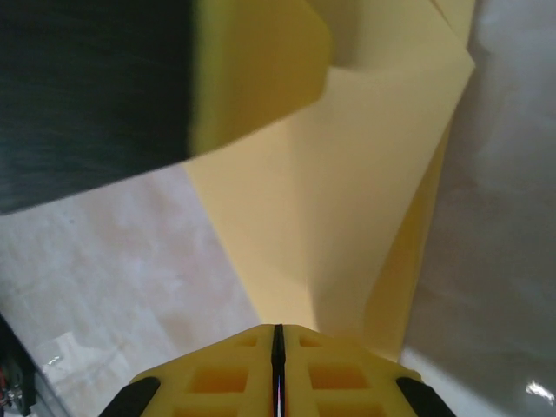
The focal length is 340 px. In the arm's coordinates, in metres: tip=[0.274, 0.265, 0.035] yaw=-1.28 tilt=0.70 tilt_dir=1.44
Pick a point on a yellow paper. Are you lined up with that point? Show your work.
Yellow paper: at (307, 197)
Spot straight below the gripper: (321, 311)
Gap right in the image: about -0.006 m
Gap up in the image: about 0.037 m
Image right, in the arm's axes = (cos(yaw), sin(yaw)) = (cos(-1.28), sin(-1.28)) = (0.287, -0.958)
Image up, in the arm's axes = (-sin(yaw), cos(yaw)) = (0.958, 0.287)
Move = gap right * image right + gap up * image up = -0.006 * (0.287, -0.958) + 0.037 * (0.958, 0.287) = (0.034, 0.016) m
Goal = tip + move = (0.274, 0.265) + (0.034, 0.016) = (0.308, 0.281) m
Length of the move = sqrt(0.034^2 + 0.016^2) = 0.038 m
Lined up (within 0.02 m)? 0.038 >= 0.02, so no
